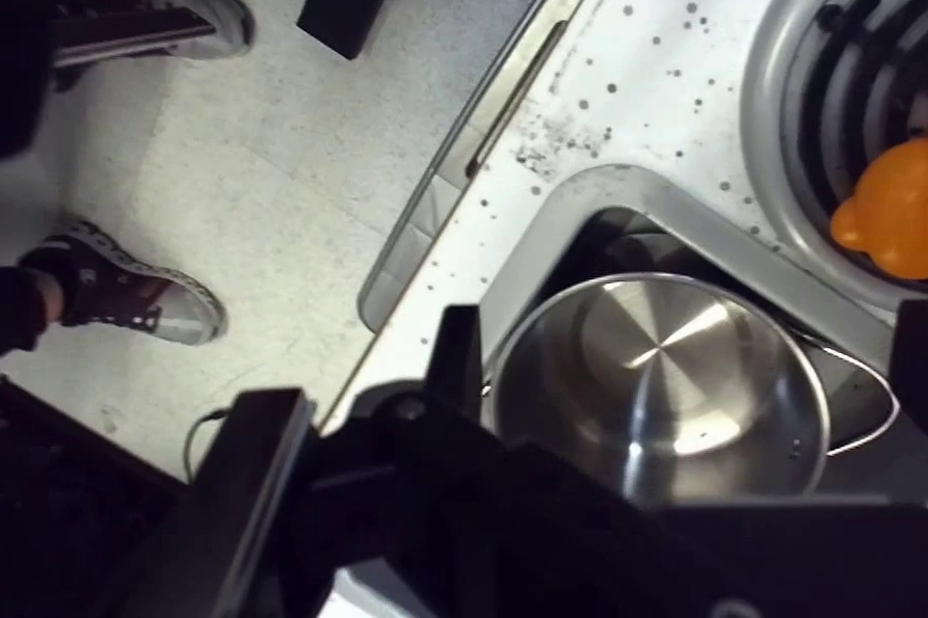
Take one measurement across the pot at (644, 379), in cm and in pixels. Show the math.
True span ≈ 12.0 cm
Opposite edges: (522, 321), (823, 466)
Span in the image = √((823 - 522)² + (466 - 321)²) = 334 px
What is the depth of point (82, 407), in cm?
116.2
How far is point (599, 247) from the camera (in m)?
0.273
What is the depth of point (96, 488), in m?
1.093
